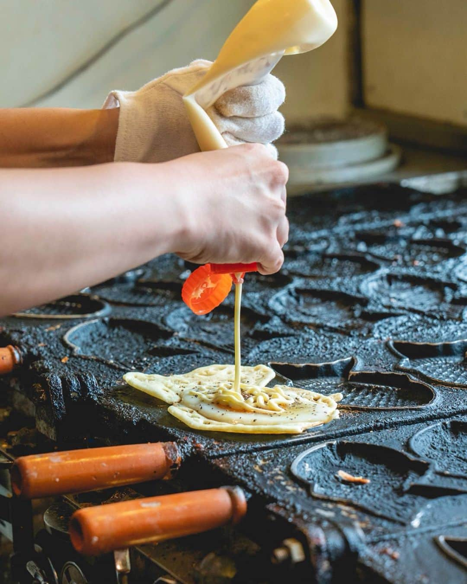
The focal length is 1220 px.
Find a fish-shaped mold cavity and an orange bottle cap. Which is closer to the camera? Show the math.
Fish-shaped mold cavity: pixel (372, 479), depth ≈ 79.0 cm
Orange bottle cap: pixel (205, 290), depth ≈ 87.8 cm
Depths: 79.0 < 87.8
Answer: fish-shaped mold cavity
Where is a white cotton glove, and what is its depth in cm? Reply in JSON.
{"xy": [171, 124], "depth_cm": 91.2}
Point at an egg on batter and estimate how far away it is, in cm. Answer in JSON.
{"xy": [240, 405], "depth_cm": 87.4}
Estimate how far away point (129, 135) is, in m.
0.94
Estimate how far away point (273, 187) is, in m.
0.82
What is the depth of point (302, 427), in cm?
84.2
